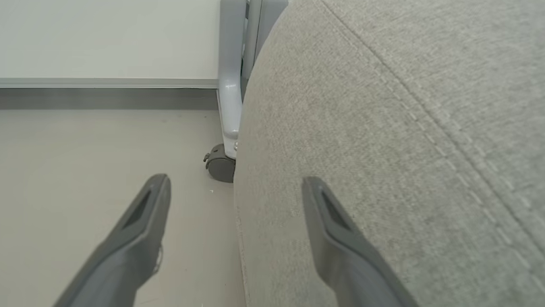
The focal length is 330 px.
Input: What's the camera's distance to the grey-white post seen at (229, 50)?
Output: around 561 mm
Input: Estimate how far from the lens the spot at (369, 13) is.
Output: around 189 mm
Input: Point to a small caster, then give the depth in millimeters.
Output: (220, 164), 502 mm
